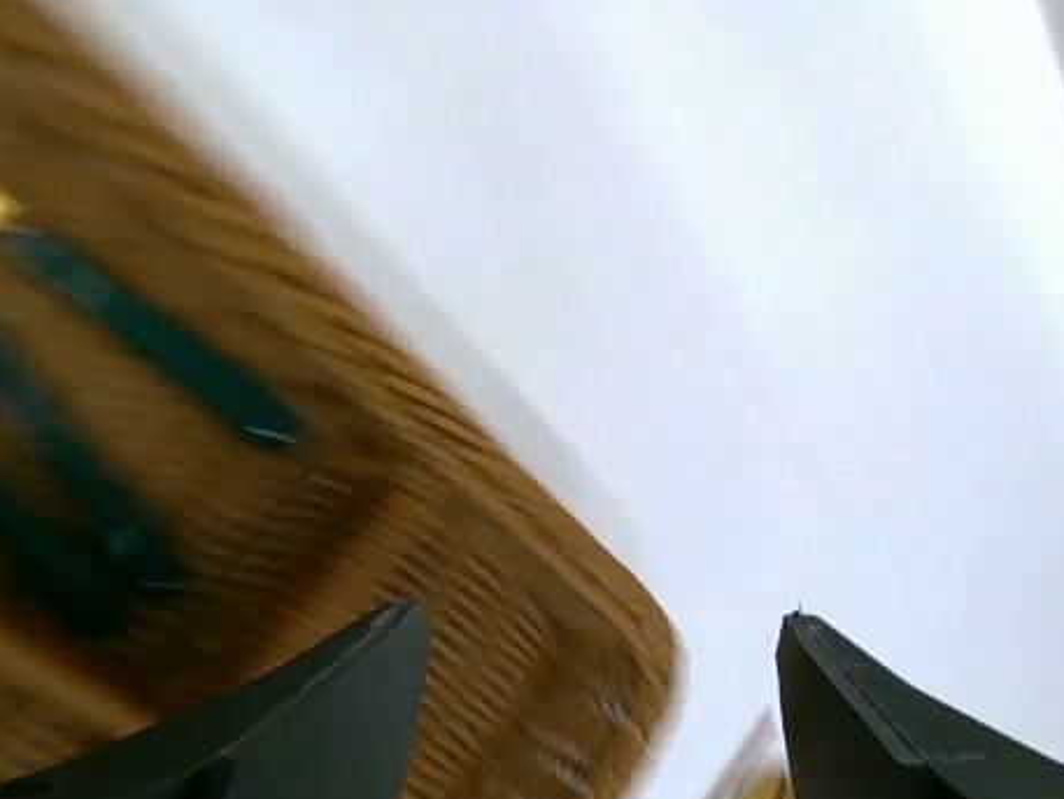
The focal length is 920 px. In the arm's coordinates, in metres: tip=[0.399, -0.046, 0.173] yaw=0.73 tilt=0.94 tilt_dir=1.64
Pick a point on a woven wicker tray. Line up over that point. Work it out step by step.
Woven wicker tray: at (401, 504)
Going straight down, the gripper lands at: (285, 510)
Offset right in the image ≈ 0.016 m
Offset up in the image ≈ 0.006 m
Image right, in the arm's axes = (cos(yaw), sin(yaw)) = (cos(0.73), sin(0.73)) = (0.745, 0.667)
Image up, in the arm's axes = (-sin(yaw), cos(yaw)) = (-0.667, 0.745)
Move = offset right × image right + offset up × image up = 0.016 × (0.745, 0.667) + 0.006 × (-0.667, 0.745) = (0.008, 0.015) m
Target = tip + move = (0.399, -0.046) + (0.008, 0.015) = (0.407, -0.031) m
Length of the move = √(0.008² + 0.015²) = 0.017 m
Already lined up (within 0.02 m)? 0.017 < 0.02, so yes
